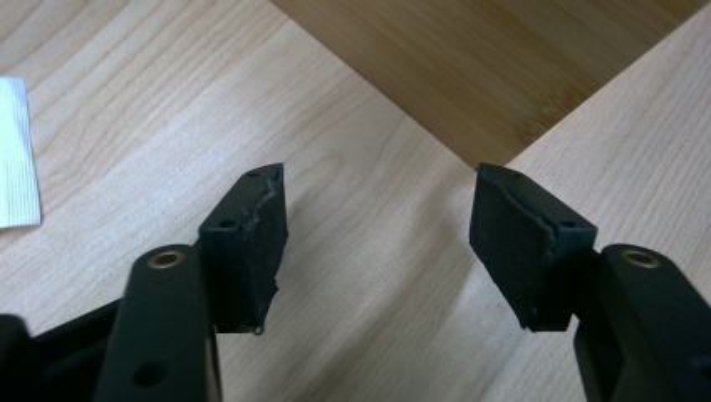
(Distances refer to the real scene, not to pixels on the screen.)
A straight line from pixel (x=508, y=210) to pixel (x=415, y=273) would be 3.8 centimetres long.
Of pixel (x=292, y=71) and pixel (x=354, y=377), the camera is closer to pixel (x=354, y=377).
Relative to the camera, pixel (x=594, y=260) sits at a depth of 6.3 centimetres.
The actual distance between pixel (x=91, y=231) and pixel (x=354, y=377) is close to 8.4 centimetres.
Seen from the camera, pixel (x=508, y=210) lies at a depth of 7.6 centimetres.
Measured from the camera, the closer of pixel (x=415, y=273) and pixel (x=534, y=262) is pixel (x=534, y=262).
